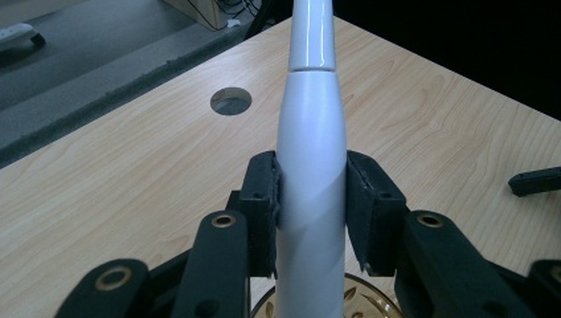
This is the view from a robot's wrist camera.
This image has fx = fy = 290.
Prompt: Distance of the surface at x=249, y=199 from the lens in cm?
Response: About 7.6 centimeters

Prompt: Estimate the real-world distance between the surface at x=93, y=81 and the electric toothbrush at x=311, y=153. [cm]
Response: About 143.4 centimeters

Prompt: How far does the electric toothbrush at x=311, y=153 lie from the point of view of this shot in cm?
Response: About 9.1 centimeters

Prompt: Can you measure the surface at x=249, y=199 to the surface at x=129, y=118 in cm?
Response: About 30.2 centimeters

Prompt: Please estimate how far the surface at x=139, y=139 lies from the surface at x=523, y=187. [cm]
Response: About 38.1 centimeters

